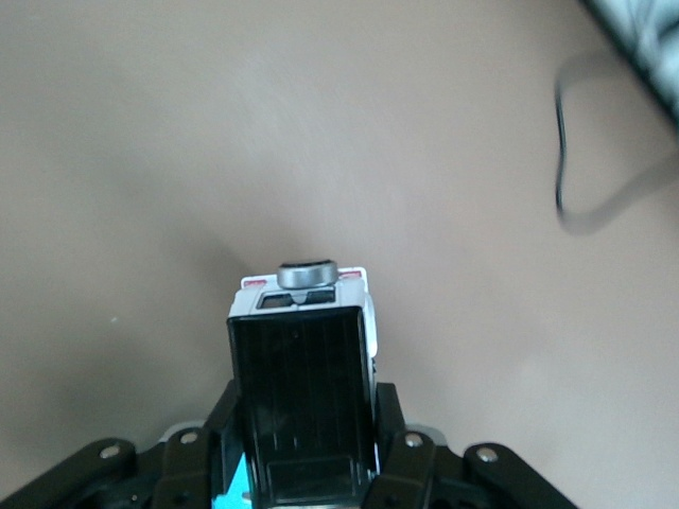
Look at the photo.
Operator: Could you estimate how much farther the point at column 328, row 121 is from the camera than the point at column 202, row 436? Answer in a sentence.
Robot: I'd say 8.4 inches.
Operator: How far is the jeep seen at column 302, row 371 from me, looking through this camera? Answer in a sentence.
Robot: The jeep seen at column 302, row 371 sits about 5.1 inches away.
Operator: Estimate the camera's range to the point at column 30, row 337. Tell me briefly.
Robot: Around 13.1 inches.
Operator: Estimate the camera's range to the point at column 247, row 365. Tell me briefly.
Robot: About 5.1 inches.
